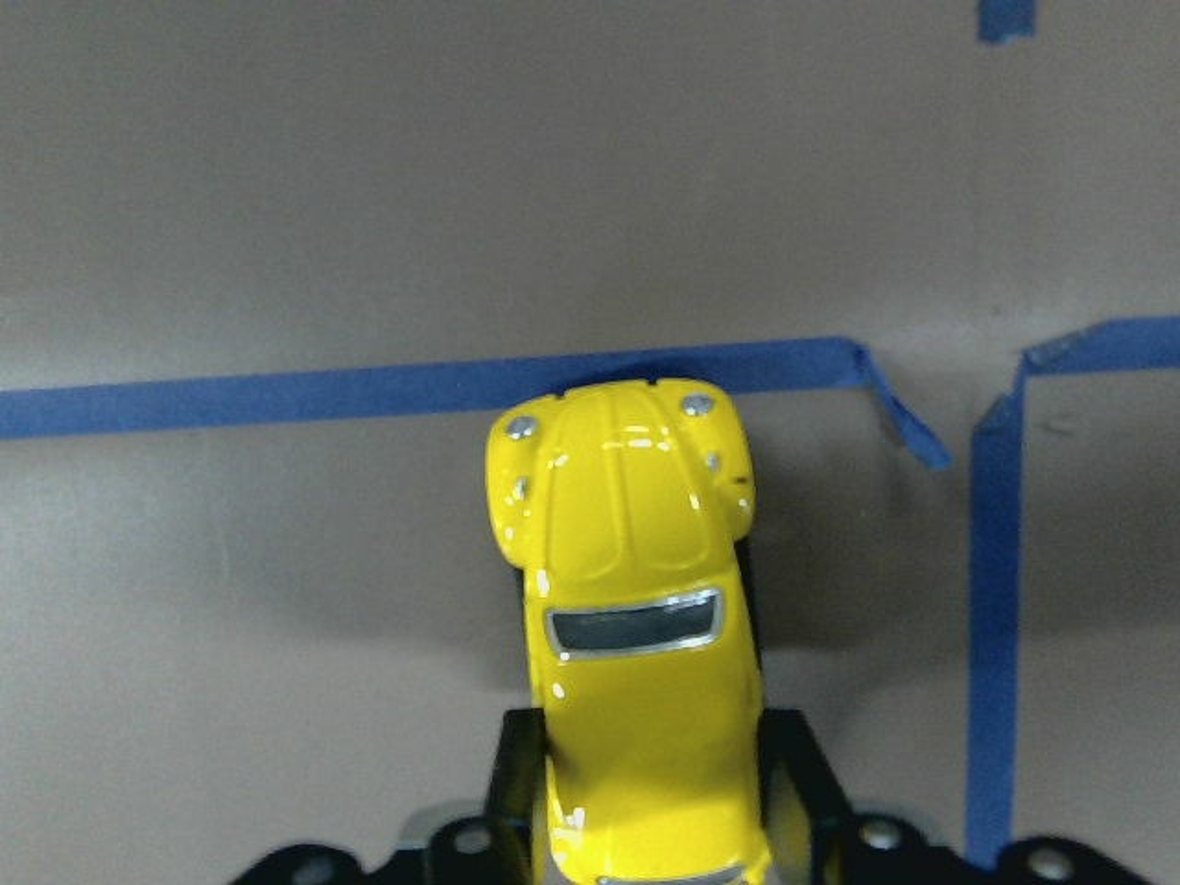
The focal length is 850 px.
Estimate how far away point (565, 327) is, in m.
0.170
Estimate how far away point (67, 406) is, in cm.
17.7
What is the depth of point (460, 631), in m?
0.184
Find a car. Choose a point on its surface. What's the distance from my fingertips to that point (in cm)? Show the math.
Where the fingertips would meet: pixel (660, 752), depth ≈ 16.0 cm
Car: pixel (620, 480), depth ≈ 14.8 cm
Ahead = object depth - fingertip depth = 14.8 - 16.0 = -1.2 cm
Right of the fingertips ≈ -0.8 cm
Down from the fingertips ≈ -5.2 cm
Straight-line distance = sqrt(ahead^2 + right^2 + down^2) = sqrt((-1.2)^2 + (-0.8)^2 + (-5.2)^2) = 5.4 cm
